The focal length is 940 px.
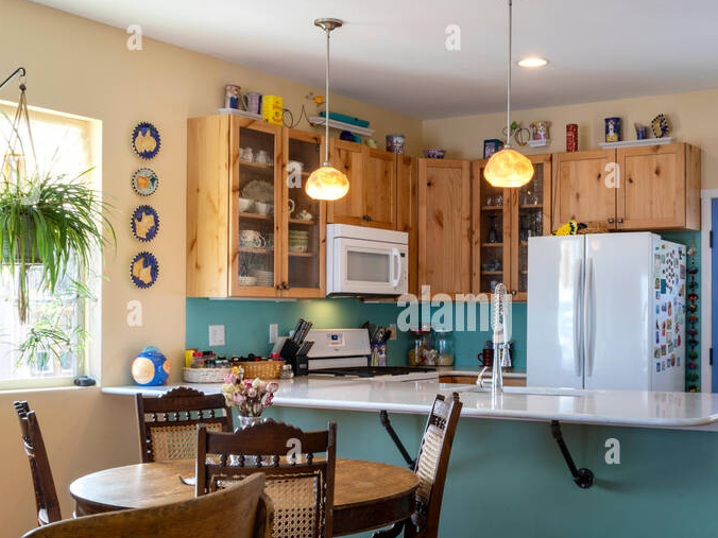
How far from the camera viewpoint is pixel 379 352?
21.4 feet

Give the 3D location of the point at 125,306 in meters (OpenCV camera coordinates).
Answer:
(-1.16, 0.19, 4.86)

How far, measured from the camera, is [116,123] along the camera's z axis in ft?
16.1

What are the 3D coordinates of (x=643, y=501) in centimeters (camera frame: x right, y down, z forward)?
(111, 91, 355)

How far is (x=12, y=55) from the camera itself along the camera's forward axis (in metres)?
4.48

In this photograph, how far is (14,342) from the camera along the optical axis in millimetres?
4483

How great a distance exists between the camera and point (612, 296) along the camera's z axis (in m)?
5.33

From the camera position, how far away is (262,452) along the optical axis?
2.43 metres

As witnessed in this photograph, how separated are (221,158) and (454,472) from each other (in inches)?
84.7

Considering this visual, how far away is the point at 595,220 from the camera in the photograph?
5.89 m

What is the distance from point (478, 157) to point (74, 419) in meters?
3.41

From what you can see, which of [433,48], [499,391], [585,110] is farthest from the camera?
[585,110]

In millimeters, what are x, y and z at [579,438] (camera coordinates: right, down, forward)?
(894, 687, 3714)

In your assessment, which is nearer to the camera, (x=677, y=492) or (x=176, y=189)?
(x=677, y=492)

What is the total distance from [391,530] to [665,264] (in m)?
2.71

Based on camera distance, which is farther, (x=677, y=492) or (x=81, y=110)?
(x=81, y=110)

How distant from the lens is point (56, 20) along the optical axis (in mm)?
4674

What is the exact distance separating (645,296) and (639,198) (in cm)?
81

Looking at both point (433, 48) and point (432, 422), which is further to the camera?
point (433, 48)

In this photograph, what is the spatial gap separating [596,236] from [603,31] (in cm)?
124

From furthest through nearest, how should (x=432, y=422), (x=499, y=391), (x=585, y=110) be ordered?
(x=585, y=110), (x=499, y=391), (x=432, y=422)

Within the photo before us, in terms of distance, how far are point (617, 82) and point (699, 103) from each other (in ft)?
1.95

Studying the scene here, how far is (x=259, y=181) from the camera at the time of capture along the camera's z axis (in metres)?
5.32
